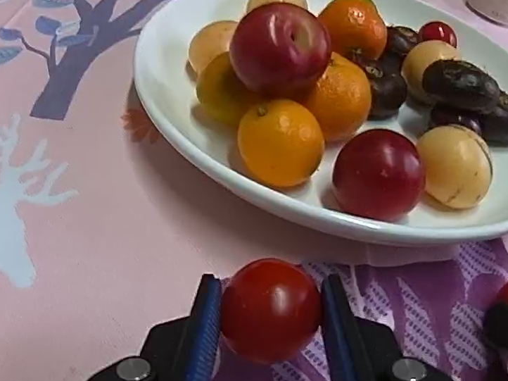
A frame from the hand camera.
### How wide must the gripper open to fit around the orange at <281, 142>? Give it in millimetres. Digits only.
35

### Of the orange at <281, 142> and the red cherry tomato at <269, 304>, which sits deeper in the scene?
orange

